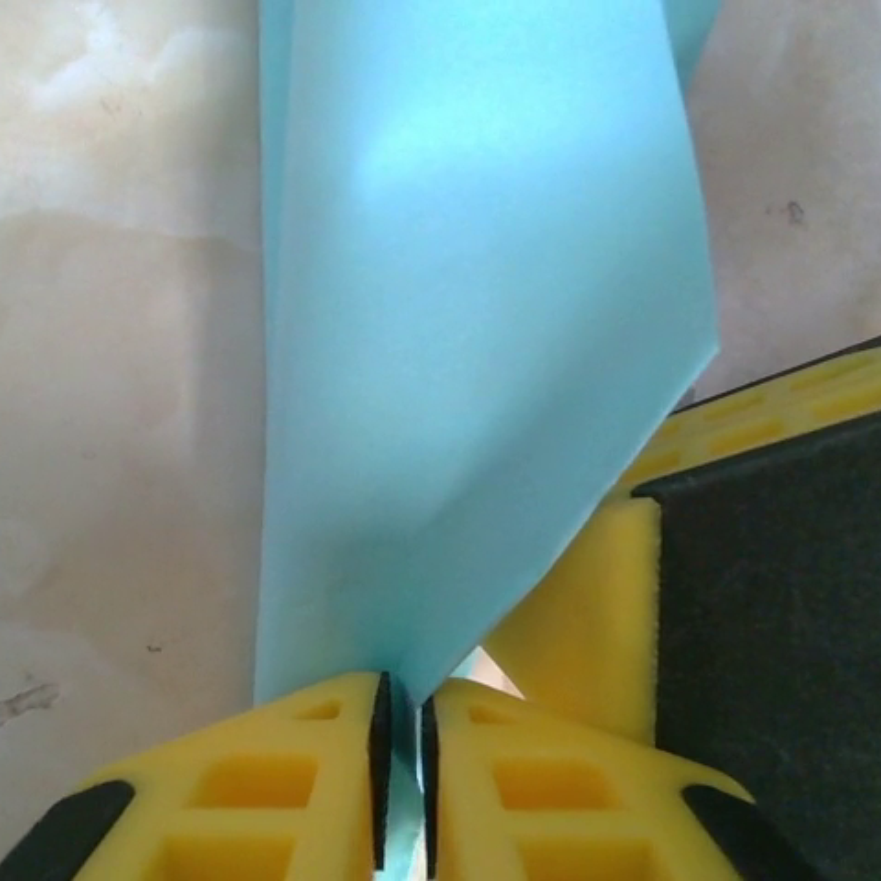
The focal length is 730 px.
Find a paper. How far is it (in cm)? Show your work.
Position in the image: (492, 303)
Edge pixels: (269, 348), (713, 352)
Span in the image = sqrt((713 - 269)^2 + (352 - 348)^2) = 444 px
Actual span ≈ 5.2 cm
Distance from the camera = focal length * actual span / span in the image = 730 * 5.2 / 444 = 8.5 cm
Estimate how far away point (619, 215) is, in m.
0.080
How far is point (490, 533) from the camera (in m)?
0.082
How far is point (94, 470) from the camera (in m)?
0.082
